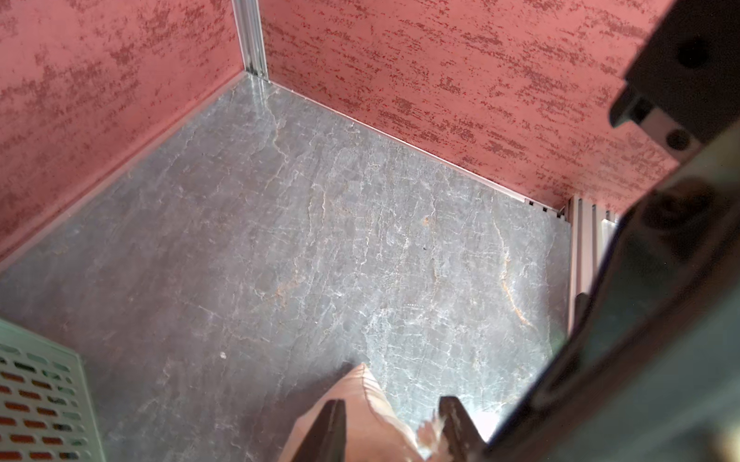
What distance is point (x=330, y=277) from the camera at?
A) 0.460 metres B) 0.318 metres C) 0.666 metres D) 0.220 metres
A
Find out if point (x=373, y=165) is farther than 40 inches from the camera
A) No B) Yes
A
